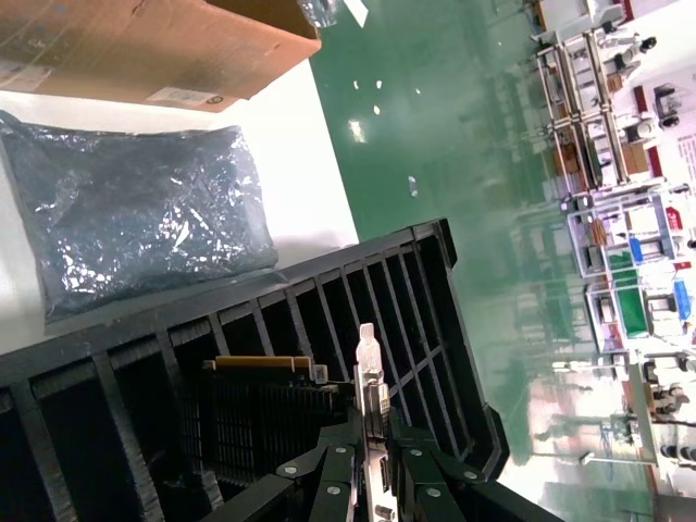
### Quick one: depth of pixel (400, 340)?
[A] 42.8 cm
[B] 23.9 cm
A

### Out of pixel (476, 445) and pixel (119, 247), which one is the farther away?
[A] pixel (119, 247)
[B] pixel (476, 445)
B

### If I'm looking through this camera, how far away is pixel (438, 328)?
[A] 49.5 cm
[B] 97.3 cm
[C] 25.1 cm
A

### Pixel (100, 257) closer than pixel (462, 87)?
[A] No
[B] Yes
B

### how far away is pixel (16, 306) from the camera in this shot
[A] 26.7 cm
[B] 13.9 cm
A

